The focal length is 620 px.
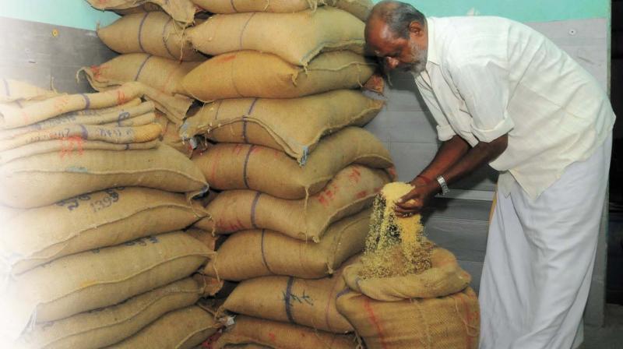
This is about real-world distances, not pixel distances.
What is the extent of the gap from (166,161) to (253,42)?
676 millimetres

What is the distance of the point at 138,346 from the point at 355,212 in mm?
1153

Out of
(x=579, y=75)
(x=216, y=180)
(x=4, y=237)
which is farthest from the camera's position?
(x=216, y=180)

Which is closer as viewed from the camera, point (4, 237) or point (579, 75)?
point (4, 237)

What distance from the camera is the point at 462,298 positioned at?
234 cm

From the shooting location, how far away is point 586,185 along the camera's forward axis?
2.38m

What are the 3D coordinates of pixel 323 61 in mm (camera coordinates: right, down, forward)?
(56, -518, 2838)

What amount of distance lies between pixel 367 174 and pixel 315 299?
2.30 feet

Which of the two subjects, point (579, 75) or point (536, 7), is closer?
point (579, 75)

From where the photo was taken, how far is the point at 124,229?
94.7 inches

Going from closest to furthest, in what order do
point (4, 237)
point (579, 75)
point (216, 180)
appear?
point (4, 237)
point (579, 75)
point (216, 180)

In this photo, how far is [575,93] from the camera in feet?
7.83

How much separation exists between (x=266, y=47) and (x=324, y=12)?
1.11ft

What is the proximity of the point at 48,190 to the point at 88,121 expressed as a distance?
322mm

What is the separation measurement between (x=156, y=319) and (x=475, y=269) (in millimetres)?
1712

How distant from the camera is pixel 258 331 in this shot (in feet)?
9.68

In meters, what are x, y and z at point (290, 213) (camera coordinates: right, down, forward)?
(-0.09, 0.17, 2.71)

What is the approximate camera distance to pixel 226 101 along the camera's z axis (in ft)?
9.59

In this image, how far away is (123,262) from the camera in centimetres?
236

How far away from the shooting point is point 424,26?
2.29 meters

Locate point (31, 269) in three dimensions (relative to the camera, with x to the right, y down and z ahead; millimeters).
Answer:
(-948, 323, 2086)

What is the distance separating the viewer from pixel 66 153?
7.11 ft
